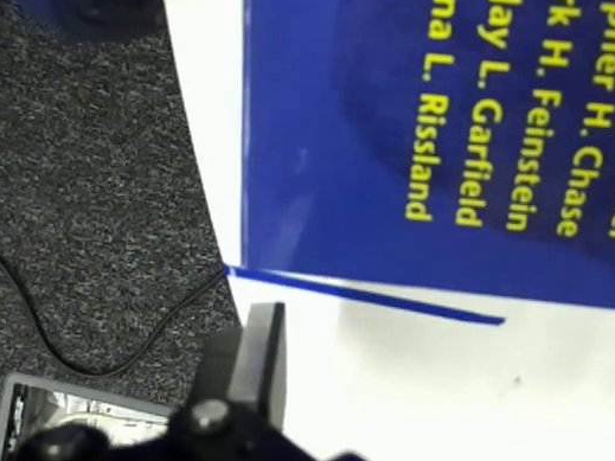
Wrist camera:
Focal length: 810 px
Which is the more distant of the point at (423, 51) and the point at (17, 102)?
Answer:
The point at (17, 102)
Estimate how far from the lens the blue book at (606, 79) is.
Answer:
Roughly 4.8 inches
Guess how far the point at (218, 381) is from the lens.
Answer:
Roughly 5.0 inches
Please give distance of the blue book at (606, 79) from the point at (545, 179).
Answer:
Roughly 0.7 inches
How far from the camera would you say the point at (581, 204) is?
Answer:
Roughly 5.2 inches
